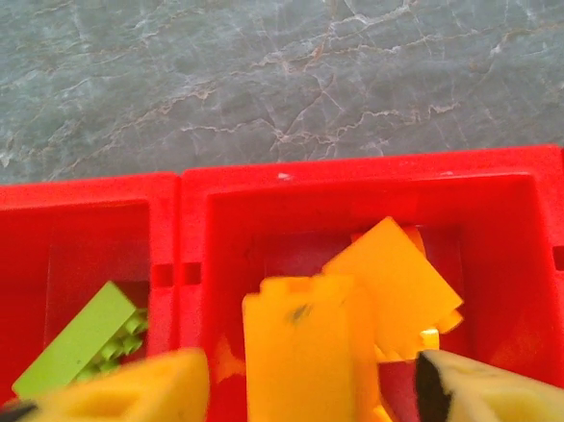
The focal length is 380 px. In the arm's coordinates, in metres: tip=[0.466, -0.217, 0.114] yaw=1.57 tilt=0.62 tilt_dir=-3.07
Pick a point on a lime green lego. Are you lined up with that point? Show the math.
Lime green lego: pixel (78, 340)
Going straight down, the gripper lands at: (311, 361)
Offset right in the image: about -0.107 m
Offset up in the image: about 0.001 m
Image right, in the arm's axes = (cos(yaw), sin(yaw)) = (cos(1.57), sin(1.57)) = (0.001, 1.000)
Image up, in the arm's axes = (-sin(yaw), cos(yaw)) = (-1.000, 0.001)
Move = offset right * image right + offset up * image up = -0.107 * (0.001, 1.000) + 0.001 * (-1.000, 0.001) = (-0.001, -0.107) m
Goal = tip + move = (0.466, -0.217) + (-0.001, -0.107) = (0.465, -0.324) m
Distance to move = sqrt((-0.001)^2 + (-0.107)^2) = 0.107 m
Lined up (within 0.02 m)? 0.107 >= 0.02, so no
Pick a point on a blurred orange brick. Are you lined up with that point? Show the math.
Blurred orange brick: pixel (303, 357)
Going straight down, the gripper lands at: (311, 361)
Offset right in the image: about -0.003 m
Offset up in the image: about 0.002 m
Image right, in the arm's axes = (cos(yaw), sin(yaw)) = (cos(1.57), sin(1.57)) = (0.001, 1.000)
Image up, in the arm's axes = (-sin(yaw), cos(yaw)) = (-1.000, 0.001)
Move = offset right * image right + offset up * image up = -0.003 * (0.001, 1.000) + 0.002 * (-1.000, 0.001) = (-0.002, -0.003) m
Goal = tip + move = (0.466, -0.217) + (-0.002, -0.003) = (0.464, -0.220) m
Distance to move = sqrt((-0.002)^2 + (-0.003)^2) = 0.004 m
Lined up (within 0.02 m)? 0.004 < 0.02, so yes
